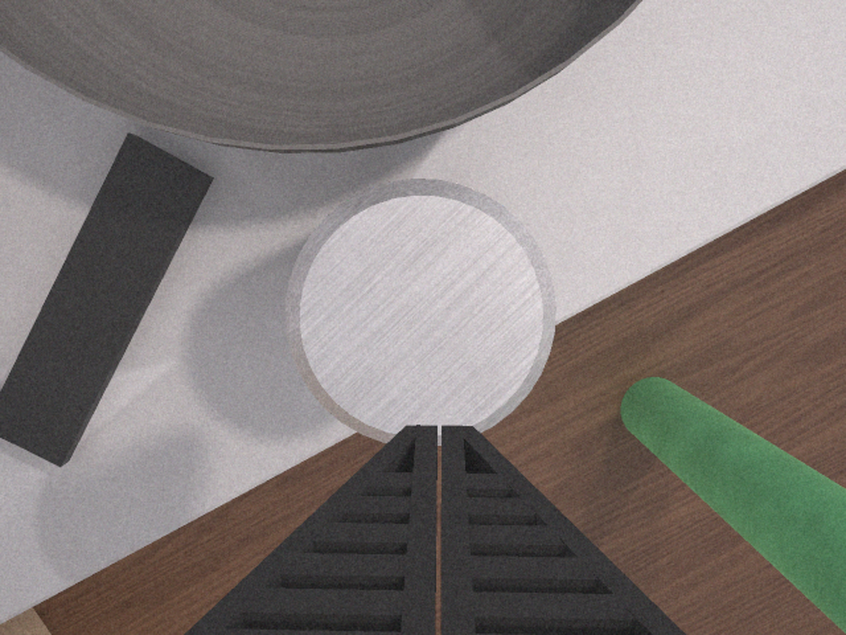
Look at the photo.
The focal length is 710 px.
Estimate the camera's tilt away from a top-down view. about 8°
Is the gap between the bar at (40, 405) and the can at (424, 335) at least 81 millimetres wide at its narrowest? no
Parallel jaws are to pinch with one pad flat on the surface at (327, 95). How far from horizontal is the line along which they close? about 44°
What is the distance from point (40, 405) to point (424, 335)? about 194 millimetres
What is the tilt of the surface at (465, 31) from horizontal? about 39°
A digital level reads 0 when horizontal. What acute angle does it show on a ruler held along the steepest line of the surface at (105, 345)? about 0°
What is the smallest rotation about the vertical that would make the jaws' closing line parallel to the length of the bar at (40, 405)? about 61°
